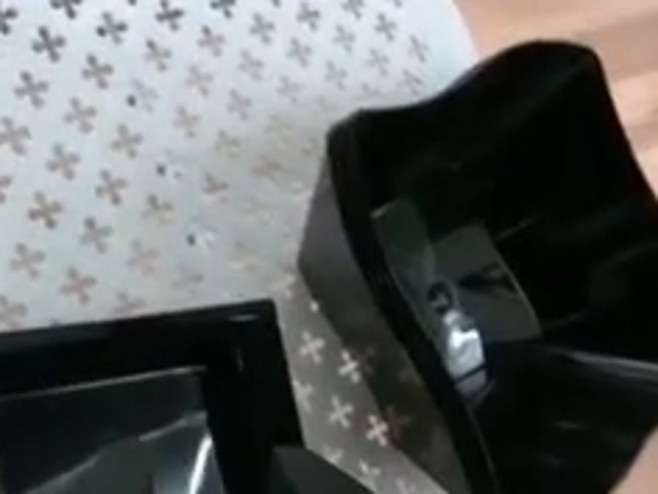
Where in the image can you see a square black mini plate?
(71, 417)

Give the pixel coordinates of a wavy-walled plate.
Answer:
[536, 302]

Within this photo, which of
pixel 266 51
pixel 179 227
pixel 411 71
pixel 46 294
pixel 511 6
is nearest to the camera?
pixel 46 294

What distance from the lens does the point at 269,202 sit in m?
0.208

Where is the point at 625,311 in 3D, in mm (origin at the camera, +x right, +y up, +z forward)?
(68, -16, 230)

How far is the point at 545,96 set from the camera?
223 mm

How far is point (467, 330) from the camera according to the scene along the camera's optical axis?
0.227m

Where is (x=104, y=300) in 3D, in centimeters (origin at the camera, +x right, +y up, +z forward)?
(-4.5, -1.0, 17.5)

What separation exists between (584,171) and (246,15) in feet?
0.283

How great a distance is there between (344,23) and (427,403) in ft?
0.340

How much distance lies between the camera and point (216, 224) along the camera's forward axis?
197 millimetres

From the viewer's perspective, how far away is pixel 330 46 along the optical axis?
232mm

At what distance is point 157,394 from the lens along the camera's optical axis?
0.145m

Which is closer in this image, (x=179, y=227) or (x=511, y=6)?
(x=179, y=227)

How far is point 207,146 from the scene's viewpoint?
0.200 meters

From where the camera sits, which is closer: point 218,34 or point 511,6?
point 218,34

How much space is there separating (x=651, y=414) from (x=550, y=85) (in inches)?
3.03

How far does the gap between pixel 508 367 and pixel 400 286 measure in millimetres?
64

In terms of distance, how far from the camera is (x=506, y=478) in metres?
0.187
